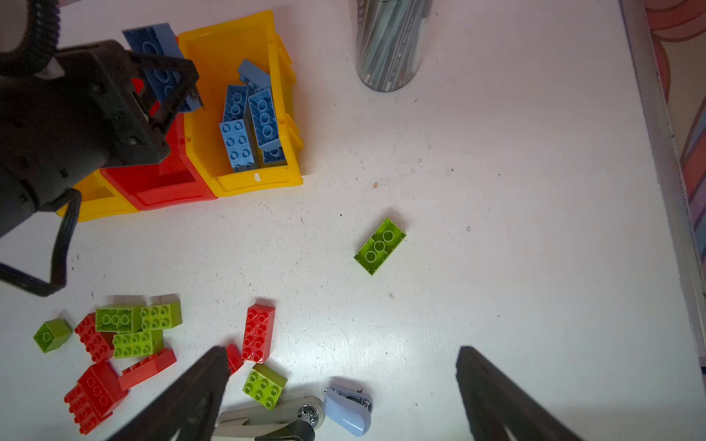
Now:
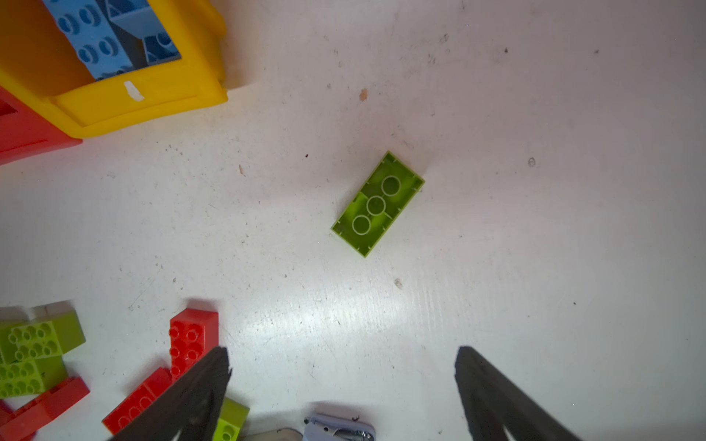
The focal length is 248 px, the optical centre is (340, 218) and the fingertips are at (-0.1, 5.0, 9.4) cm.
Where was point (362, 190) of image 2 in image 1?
[371, 237]
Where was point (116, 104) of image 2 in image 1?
[245, 182]
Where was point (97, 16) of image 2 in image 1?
[245, 140]
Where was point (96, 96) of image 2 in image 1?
[238, 178]
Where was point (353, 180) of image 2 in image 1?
[367, 231]
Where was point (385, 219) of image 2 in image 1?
[384, 254]
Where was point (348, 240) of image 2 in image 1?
[362, 265]
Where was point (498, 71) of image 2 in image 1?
[448, 179]
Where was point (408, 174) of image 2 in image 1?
[398, 230]
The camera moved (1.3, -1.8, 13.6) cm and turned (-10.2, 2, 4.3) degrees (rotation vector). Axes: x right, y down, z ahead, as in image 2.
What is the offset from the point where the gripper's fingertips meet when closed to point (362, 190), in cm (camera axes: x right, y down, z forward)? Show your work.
In image 1: (371, 237)
Lens distortion: small
Without the rotation = (371, 237) rotated by (10.2, -2, -4.3) degrees = (362, 191)
Parallax in y = 191 - 190 = 1 px, too small to triangulate
Depth by eye ~ 17.1 cm
Right of the camera = (x - centre x) * depth / focal length = (362 - 340) * 17.1 / 248 = 1.5 cm
Down from the camera = (y - centre y) * depth / focal length = (190 - 218) * 17.1 / 248 = -1.9 cm
Offset = (right, down, depth) - fingertips = (1.5, -1.9, 17.1) - (-0.1, 5.0, 9.4) = (1.6, -6.9, 7.7) cm
Would closing now pinch that exact spot? no
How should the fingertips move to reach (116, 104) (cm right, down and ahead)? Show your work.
In image 1: (245, 182)
Lens distortion: small
Without the rotation = (245, 182) rotated by (10.2, -2, -4.3) degrees = (226, 143)
Parallax in x = 226 - 116 = 110 px
Pixels from centre = 226 - 340 = -114 px
Depth = (focal length * move right - pixels from centre * move ahead) / parallax = (248 * 1.3 - (-114) * 13.6) / 110 = (322.4 - (-1550.4)) / 110 = 1872.8 / 110 = 17.0 cm
Right of the camera ~ -15.4 cm
Down from the camera ~ -7.4 cm
Offset = (right, down, depth) - fingertips = (-15.4, -7.4, 17.0) - (-0.1, 5.0, 9.4) = (-15.3, -12.4, 7.6) cm
Would closing now pinch that exact spot? no
